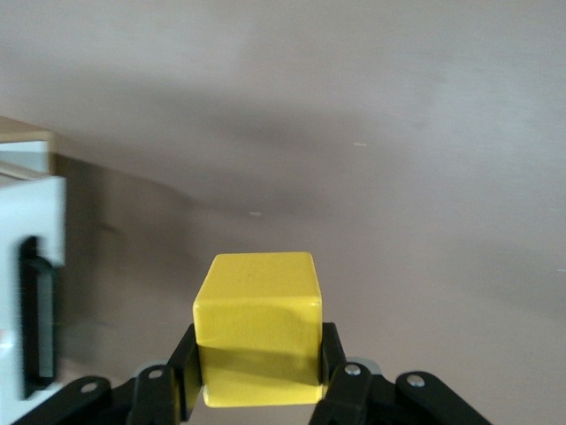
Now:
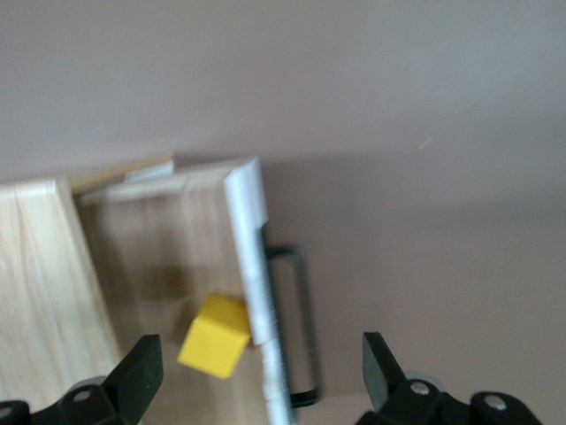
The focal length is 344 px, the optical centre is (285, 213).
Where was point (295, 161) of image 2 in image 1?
[144, 178]
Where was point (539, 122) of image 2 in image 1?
[356, 235]
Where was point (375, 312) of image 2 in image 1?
[179, 334]
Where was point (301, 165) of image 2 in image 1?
[147, 183]
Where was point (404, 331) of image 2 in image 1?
hidden
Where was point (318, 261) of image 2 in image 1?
[143, 271]
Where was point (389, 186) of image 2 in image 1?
[215, 234]
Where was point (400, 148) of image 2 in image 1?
[232, 205]
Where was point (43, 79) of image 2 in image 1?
out of view
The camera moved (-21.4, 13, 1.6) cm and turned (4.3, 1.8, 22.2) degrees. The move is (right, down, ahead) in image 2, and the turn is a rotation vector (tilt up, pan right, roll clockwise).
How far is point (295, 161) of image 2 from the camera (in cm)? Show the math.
In image 1: (144, 178)
Lens distortion: small
Corrected for the turn = (144, 178) rotated by (-4.3, -1.8, -22.2) degrees = (133, 262)
Disparity in x = 133 - 295 = -162 px
Pixels from centre = 133 - 285 = -152 px
Depth = (focal length × move right - pixels from centre × move ahead) / disparity = (344 × (-21.4) - (-152) × 1.6) / (-162) = (-7361.6 - (-243.2)) / (-162) = -7118.4 / (-162) = 43.9 cm
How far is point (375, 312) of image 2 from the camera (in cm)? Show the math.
In image 1: (179, 334)
Lens distortion: small
Corrected for the turn = (179, 334) rotated by (-4.3, -1.8, -22.2) degrees = (225, 399)
Disparity in x = 225 - 375 = -150 px
Pixels from centre = 225 - 285 = -60 px
Depth = (focal length × move right - pixels from centre × move ahead) / disparity = (344 × (-21.4) - (-60) × 1.6) / (-150) = (-7361.6 - (-96)) / (-150) = -7265.6 / (-150) = 48.4 cm
